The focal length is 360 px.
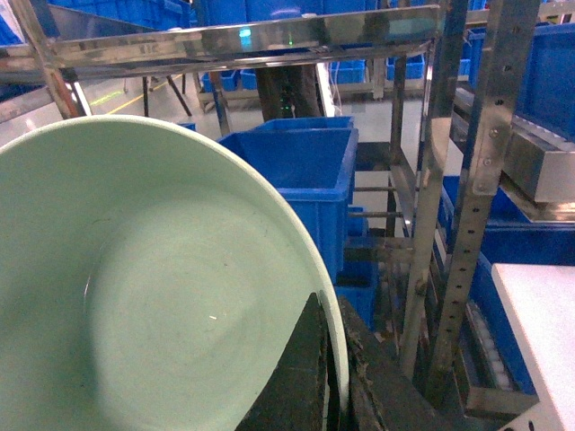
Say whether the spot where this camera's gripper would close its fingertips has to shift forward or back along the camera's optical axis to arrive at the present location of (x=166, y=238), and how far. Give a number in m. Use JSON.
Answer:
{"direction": "forward", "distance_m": 0.024}

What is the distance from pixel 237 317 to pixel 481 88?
58.4 centimetres

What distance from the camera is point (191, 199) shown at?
0.116 m

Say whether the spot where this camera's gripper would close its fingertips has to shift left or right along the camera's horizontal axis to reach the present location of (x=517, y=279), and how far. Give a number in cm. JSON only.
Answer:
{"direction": "right", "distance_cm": 32.9}

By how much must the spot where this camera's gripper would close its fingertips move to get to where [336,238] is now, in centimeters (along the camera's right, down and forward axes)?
(6.2, -0.2, 47.7)

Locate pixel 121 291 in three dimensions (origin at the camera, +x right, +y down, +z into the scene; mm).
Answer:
(-60, 23, 129)

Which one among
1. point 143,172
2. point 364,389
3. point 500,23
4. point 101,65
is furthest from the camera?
point 101,65

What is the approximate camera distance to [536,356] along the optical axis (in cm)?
44.4

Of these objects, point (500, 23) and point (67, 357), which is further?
point (500, 23)

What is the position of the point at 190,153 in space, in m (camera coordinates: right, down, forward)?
(-0.025, -0.018, 0.089)

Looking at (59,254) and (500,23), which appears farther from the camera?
(500,23)

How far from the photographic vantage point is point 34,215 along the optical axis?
0.111 m

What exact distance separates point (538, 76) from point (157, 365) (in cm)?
81.7

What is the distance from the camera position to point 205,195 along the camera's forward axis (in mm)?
113

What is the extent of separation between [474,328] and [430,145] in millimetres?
602

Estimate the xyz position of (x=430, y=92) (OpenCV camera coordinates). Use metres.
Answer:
(0.210, -0.200, 0.546)

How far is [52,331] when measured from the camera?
0.410 feet

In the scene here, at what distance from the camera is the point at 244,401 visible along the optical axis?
116 mm

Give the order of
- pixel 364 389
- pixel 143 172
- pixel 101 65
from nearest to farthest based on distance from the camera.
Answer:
pixel 364 389
pixel 143 172
pixel 101 65

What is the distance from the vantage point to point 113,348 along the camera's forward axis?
12.8 centimetres

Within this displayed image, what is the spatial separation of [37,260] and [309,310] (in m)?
0.095

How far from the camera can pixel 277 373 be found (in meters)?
0.069

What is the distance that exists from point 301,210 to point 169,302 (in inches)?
16.98

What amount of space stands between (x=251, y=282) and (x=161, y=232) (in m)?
0.036

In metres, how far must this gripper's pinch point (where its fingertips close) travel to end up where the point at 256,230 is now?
0.031

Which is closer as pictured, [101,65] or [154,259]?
[154,259]

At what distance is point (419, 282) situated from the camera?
29.75 inches
